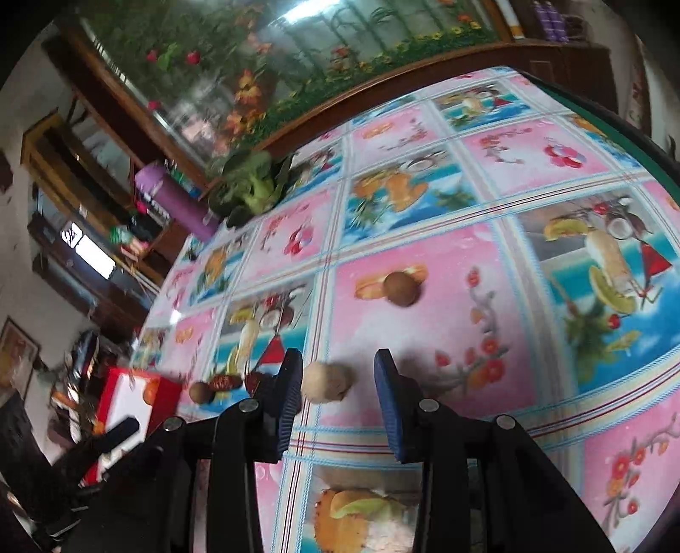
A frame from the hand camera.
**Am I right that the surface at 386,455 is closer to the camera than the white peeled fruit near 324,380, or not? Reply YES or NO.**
YES

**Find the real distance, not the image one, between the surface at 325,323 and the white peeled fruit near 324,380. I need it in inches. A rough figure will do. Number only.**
2

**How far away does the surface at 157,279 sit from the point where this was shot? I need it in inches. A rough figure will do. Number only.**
74

